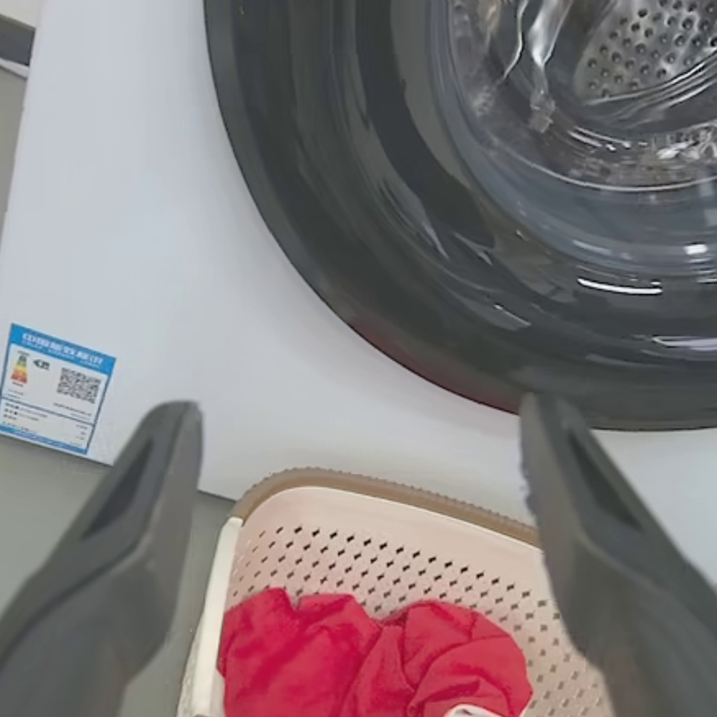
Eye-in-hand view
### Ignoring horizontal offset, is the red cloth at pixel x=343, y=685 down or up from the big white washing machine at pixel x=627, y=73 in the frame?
Down.

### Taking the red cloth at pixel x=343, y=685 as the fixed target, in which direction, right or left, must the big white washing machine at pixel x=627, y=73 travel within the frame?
Left.

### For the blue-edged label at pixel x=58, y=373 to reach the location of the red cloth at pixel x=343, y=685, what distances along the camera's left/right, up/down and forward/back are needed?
19.8 cm right, 19.7 cm down, 4.2 cm back.

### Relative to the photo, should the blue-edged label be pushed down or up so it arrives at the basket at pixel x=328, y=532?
Down.

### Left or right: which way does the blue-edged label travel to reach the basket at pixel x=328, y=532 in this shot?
Right.

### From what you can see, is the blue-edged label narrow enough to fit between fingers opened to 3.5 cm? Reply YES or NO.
NO.

